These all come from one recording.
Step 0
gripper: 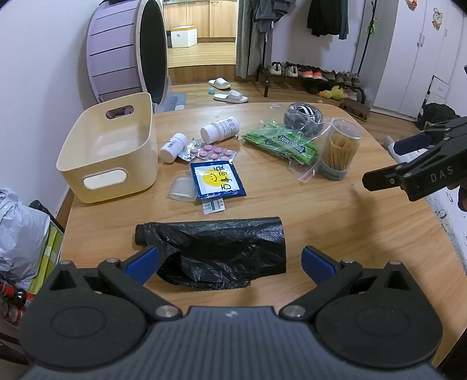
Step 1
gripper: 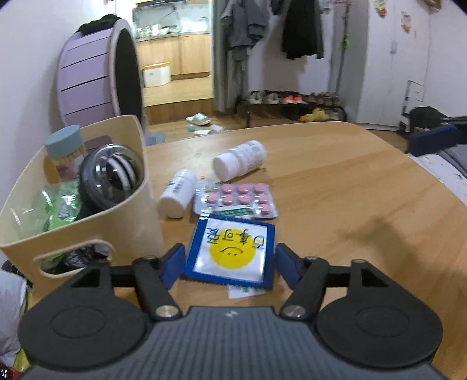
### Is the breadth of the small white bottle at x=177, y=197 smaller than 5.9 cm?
yes

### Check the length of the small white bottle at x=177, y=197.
5.3 cm

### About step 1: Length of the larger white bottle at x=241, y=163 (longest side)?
6.5 cm

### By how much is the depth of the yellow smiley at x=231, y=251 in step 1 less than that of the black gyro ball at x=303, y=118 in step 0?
16.4 cm

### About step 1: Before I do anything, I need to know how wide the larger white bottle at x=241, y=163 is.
3.3 cm

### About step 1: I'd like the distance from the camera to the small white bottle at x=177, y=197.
18.5 cm

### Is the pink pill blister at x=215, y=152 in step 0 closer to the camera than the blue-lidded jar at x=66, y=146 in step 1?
no

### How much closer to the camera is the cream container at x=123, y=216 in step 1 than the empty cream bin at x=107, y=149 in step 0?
23.4 cm

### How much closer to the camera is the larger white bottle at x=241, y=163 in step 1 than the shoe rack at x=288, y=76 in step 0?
141.5 cm

